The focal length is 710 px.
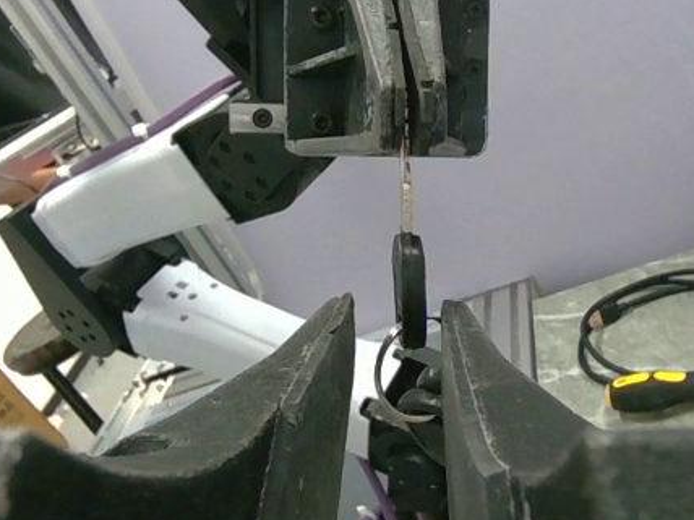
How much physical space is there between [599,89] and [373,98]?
54.6 cm

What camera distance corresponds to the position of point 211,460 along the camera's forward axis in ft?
0.220

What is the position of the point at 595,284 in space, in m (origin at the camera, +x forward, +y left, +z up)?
(0.688, -0.251, -0.024)

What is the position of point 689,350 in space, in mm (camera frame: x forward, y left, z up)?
(553, -281, -75)

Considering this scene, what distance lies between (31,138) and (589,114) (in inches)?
24.20

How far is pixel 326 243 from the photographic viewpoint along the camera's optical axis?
30.28 inches

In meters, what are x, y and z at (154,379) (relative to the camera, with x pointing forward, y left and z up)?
(1.005, 0.259, -0.162)

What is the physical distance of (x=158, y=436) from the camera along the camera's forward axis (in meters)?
0.079

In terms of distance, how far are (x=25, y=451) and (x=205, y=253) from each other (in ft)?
2.392

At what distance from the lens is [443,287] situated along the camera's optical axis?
2.532 feet

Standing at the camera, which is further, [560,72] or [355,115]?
[560,72]

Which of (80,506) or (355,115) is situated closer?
(80,506)

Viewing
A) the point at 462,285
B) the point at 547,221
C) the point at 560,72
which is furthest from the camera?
the point at 462,285

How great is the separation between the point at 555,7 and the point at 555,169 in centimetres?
15.6

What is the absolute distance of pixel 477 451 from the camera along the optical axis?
0.234ft

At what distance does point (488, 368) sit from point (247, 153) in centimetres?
25.5

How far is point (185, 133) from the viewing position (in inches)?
14.22

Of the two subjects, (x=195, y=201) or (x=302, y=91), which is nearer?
(x=302, y=91)

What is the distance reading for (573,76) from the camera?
0.617m

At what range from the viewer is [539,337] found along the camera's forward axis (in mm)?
667

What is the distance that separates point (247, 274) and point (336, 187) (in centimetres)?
15.2

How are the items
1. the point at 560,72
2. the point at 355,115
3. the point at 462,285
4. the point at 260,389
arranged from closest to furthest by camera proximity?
the point at 260,389
the point at 355,115
the point at 560,72
the point at 462,285

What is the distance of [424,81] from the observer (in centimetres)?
13.2
